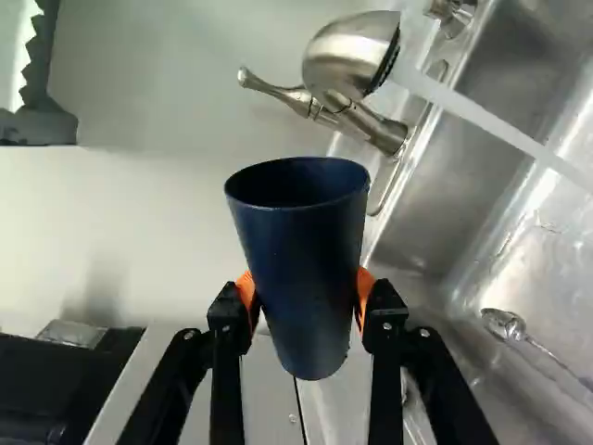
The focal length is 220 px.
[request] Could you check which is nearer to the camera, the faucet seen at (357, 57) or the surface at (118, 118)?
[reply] Looks like the faucet seen at (357, 57).
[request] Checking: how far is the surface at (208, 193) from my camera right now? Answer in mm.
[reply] Roughly 445 millimeters from the viewpoint.
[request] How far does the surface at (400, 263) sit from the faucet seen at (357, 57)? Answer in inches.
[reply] My estimate is 12.8 inches.
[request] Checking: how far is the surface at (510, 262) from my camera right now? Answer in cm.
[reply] Around 34.2 centimeters.
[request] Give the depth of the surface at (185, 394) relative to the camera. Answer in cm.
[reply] Maybe 10.7 centimeters.
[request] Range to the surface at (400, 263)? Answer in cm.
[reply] Estimated at 38.1 centimeters.
